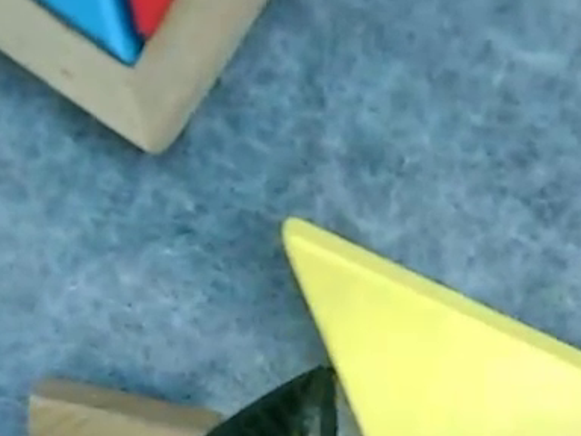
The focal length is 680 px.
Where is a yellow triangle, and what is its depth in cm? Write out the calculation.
Location: (486, 418)
Opposite edges: (360, 428), (562, 343)
Apparent span = √((562 − 360)² + (428 − 343)²) = 219 px
True span ≈ 3.7 cm
Depth = focal length × true span / apparent span = 680 × 3.7 / 219 = 11.5 cm
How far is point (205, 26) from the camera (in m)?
0.095
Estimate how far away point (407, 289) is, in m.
0.108
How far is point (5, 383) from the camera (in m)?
0.130
